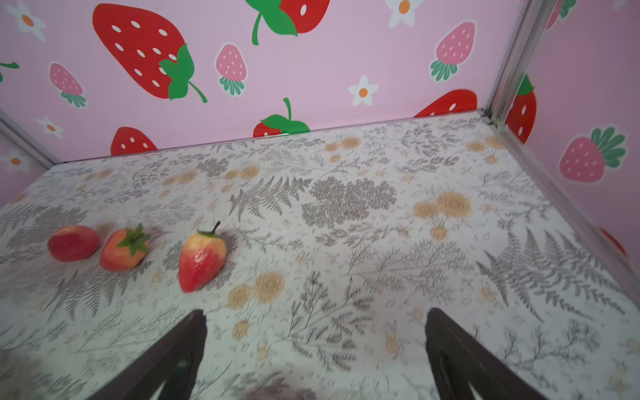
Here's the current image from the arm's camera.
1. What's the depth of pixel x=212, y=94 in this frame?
51.4 centimeters
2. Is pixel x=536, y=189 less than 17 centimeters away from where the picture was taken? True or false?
false
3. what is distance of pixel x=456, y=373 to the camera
7.9 centimeters
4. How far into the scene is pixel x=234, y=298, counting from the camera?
29.1 centimeters
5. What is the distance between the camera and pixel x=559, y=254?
25.5 centimeters
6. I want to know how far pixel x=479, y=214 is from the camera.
30.5 centimeters
